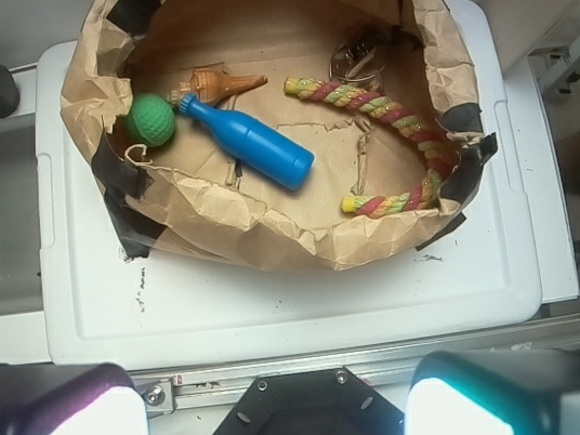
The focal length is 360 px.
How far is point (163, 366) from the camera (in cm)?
28.7
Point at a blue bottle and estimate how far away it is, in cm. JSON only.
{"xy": [249, 140], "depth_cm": 27.8}
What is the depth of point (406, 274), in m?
0.293
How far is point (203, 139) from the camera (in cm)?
31.0
